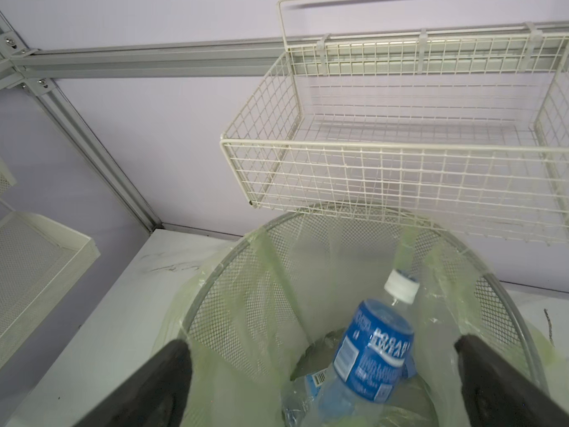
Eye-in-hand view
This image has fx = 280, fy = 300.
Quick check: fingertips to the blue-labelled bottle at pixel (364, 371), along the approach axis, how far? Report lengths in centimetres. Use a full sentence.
The forward distance from the fingertips along the approach axis to the blue-labelled bottle at pixel (364, 371) is 8.3 cm.
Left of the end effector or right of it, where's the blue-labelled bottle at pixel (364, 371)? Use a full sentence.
Compared with the jaws, the blue-labelled bottle at pixel (364, 371) is off to the right.
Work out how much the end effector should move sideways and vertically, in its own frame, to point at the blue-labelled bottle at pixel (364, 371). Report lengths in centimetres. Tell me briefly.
Shift 3.9 cm to the right and 14.3 cm down.
